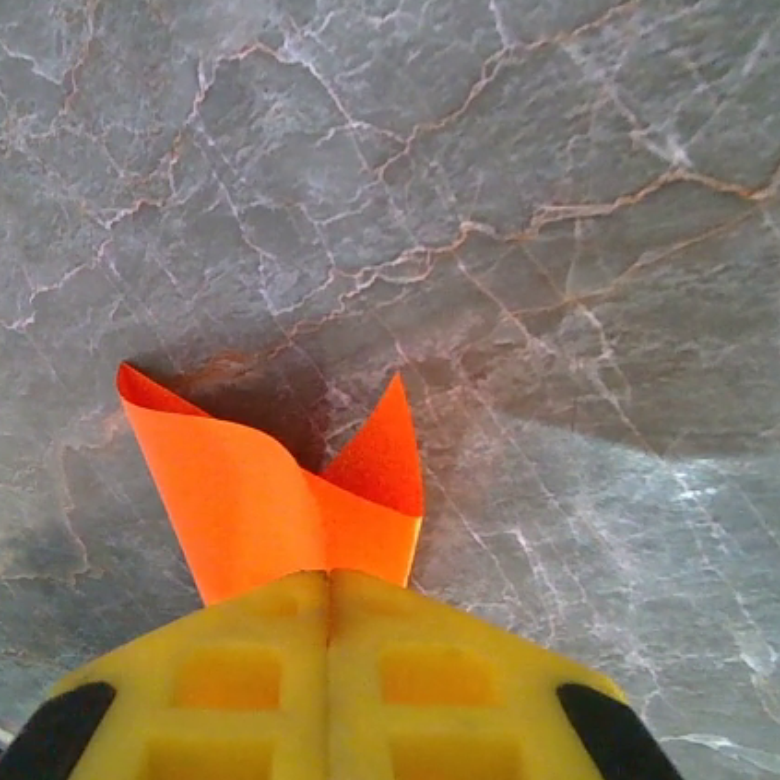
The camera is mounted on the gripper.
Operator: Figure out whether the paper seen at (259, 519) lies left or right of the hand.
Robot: left
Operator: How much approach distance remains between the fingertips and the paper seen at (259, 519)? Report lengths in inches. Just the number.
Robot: 1.6
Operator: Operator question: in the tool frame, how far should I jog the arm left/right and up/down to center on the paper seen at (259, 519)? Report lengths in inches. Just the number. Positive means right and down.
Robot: -0.6, 0.8
